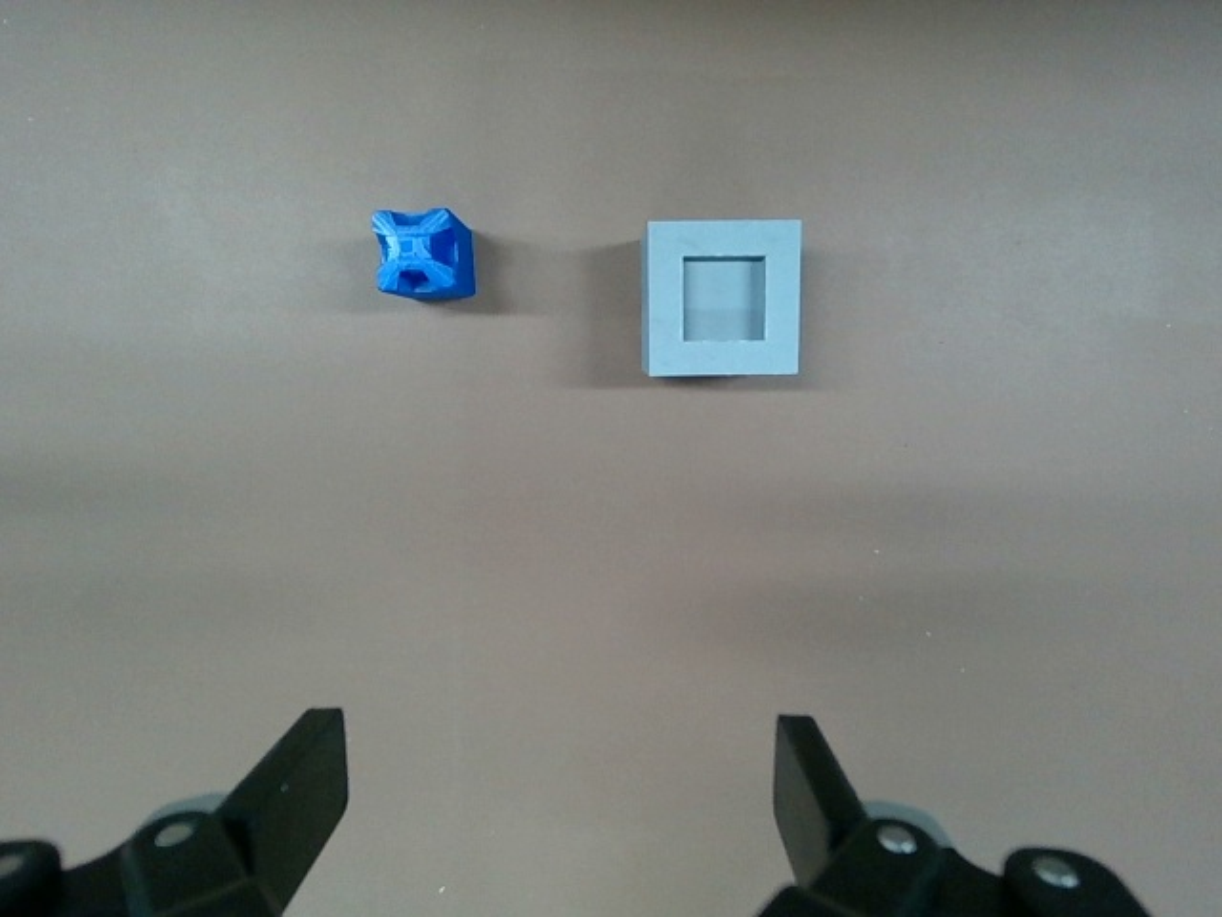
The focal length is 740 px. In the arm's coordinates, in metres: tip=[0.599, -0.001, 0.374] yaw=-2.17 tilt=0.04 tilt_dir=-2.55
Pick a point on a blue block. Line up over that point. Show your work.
Blue block: pixel (722, 277)
Going straight down, the gripper lands at: (587, 459)
Offset right in the picture ≈ 0.085 m
Offset up in the picture ≈ 0.119 m
Picture right, in the arm's axes = (cos(yaw), sin(yaw)) = (cos(-2.17), sin(-2.17)) = (-0.564, -0.826)
Picture up, in the arm's axes = (-sin(yaw), cos(yaw)) = (0.826, -0.564)
Move = offset right · picture right + offset up · picture up = 0.085 · (-0.564, -0.826) + 0.119 · (0.826, -0.564) = (0.050, -0.137) m
New position = tip + move = (0.599, -0.001) + (0.050, -0.137) = (0.649, -0.138) m
Distance to move = √(0.050² + (-0.137)²) = 0.146 m
Already lined up (within 0.02 m)? 0.146 ≥ 0.02, so no
